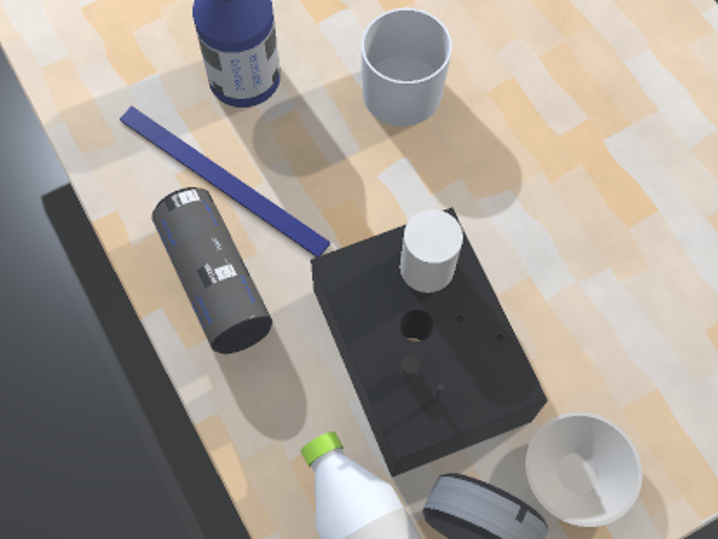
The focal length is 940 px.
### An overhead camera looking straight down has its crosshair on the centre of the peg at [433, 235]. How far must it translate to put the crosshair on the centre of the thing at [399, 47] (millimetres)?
around 201 mm

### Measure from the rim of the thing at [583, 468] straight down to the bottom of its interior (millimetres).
around 20 mm

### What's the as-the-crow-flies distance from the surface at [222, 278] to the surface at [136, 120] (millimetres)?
around 202 mm

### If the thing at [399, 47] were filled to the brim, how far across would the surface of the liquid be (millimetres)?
around 71 mm

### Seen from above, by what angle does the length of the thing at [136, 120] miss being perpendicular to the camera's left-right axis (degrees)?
around 55°

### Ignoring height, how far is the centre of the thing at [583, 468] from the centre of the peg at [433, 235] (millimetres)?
around 185 mm

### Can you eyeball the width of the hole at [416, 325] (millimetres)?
around 25 mm

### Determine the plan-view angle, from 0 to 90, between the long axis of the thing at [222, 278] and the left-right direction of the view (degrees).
around 63°

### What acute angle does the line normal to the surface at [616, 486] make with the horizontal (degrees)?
around 51°

